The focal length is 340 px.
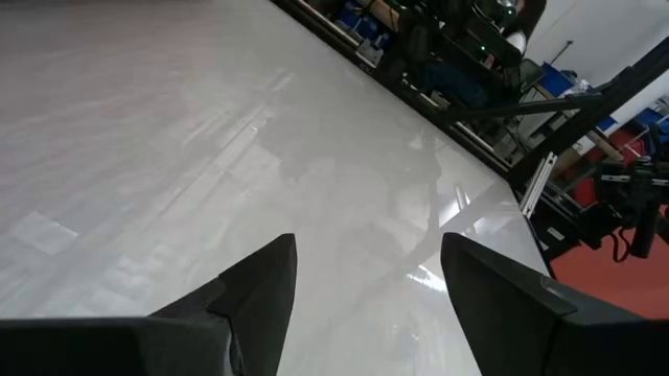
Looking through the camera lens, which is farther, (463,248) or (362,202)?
(362,202)

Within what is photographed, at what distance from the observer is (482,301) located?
0.266ft

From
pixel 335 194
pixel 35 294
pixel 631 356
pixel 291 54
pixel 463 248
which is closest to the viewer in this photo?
pixel 631 356

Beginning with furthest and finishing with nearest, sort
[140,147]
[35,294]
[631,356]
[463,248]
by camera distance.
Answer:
[140,147], [35,294], [463,248], [631,356]

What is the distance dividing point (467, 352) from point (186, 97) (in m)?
0.347

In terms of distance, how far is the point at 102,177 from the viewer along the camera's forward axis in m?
0.207

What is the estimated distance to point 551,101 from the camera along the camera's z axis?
64.8 centimetres

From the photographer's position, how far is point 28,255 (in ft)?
0.515

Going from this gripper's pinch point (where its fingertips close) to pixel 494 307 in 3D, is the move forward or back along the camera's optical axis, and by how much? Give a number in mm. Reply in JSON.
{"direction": "back", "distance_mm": 34}

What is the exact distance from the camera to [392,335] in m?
0.263

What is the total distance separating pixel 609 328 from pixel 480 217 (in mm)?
531

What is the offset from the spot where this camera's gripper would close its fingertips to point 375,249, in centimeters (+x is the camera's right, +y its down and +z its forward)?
(2.7, 3.7, 21.9)

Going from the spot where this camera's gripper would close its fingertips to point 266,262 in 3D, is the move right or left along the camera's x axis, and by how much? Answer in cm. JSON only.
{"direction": "left", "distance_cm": 2.8}

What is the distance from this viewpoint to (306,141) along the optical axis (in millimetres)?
389

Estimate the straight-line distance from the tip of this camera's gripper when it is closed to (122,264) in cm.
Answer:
14.5

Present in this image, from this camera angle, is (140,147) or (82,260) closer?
(82,260)

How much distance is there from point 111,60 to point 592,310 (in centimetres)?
35.2

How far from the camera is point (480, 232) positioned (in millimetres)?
504

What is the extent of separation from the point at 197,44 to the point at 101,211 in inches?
10.58

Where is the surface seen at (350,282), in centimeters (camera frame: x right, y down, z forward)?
(1.1, 7.4, 27.7)

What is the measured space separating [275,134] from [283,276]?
289 millimetres

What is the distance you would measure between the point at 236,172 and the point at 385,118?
376mm

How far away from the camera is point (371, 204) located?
37.9 cm

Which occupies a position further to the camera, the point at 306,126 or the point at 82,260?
the point at 306,126

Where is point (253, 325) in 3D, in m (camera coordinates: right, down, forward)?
(-0.017, 0.027, 0.068)

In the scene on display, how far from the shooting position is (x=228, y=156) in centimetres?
29.3

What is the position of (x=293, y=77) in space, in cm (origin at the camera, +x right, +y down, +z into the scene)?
(-6.4, -16.3, 48.4)
